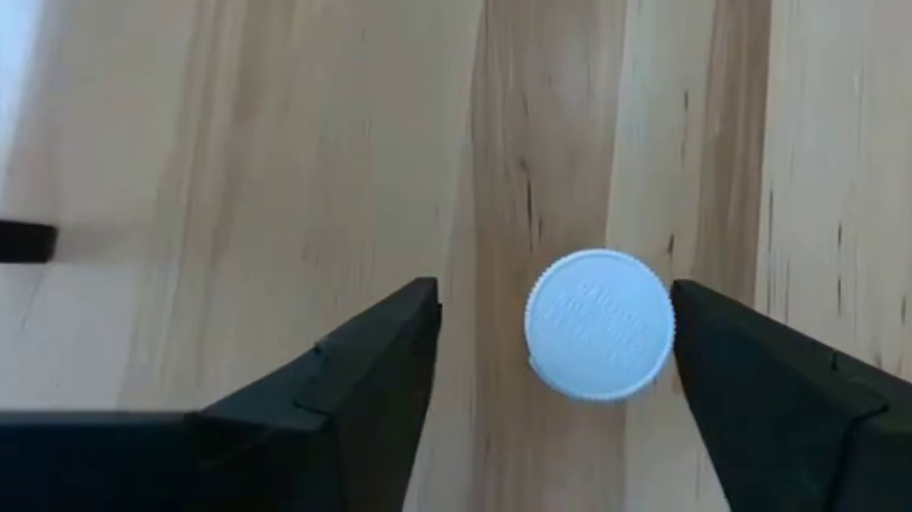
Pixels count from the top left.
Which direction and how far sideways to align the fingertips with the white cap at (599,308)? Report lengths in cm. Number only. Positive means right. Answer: 0.5
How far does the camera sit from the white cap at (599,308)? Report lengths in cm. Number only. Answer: 9.4
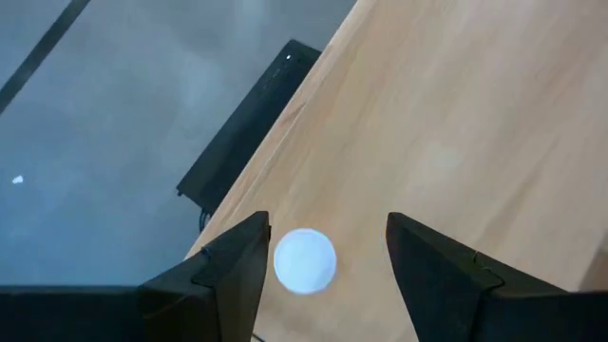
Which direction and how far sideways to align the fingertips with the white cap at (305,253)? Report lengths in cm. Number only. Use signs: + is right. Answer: -1.0
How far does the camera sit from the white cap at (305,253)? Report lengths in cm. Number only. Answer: 12.7
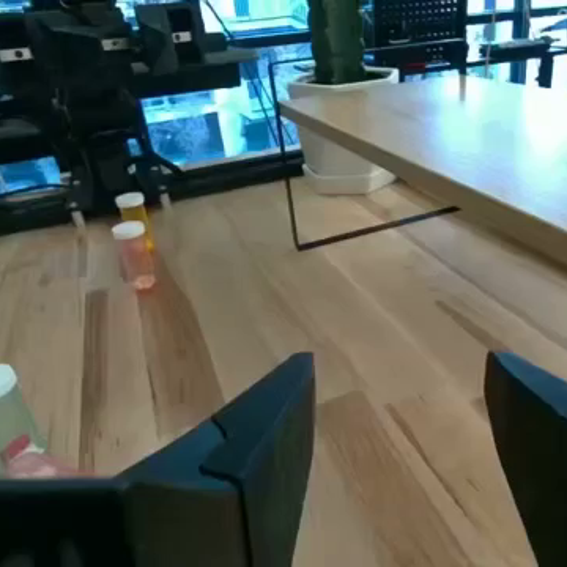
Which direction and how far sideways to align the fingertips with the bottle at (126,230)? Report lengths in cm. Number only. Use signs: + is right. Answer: -21.5
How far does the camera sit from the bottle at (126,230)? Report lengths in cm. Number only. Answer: 44.5
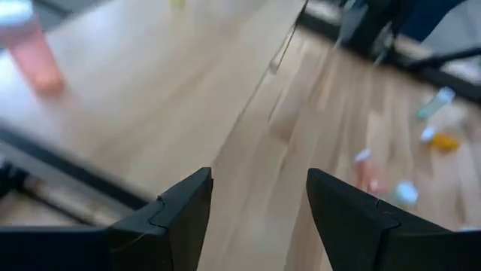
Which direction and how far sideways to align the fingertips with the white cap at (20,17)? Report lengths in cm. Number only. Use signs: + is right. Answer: -13.7
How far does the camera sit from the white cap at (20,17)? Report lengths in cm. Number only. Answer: 13.9
